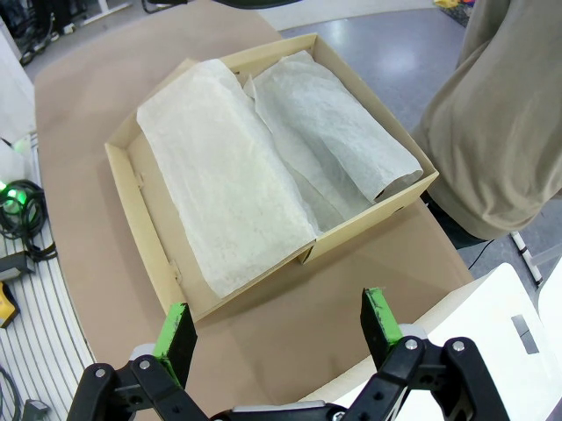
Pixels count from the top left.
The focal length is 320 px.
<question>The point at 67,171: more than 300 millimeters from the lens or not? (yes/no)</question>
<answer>Yes</answer>
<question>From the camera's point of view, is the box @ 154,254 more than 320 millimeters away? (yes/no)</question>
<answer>Yes</answer>
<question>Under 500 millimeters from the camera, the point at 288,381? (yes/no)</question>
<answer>Yes</answer>
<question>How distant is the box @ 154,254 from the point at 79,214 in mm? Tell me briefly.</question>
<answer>Close to 227 millimeters.</answer>
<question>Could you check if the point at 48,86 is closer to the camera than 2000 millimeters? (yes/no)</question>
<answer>Yes</answer>
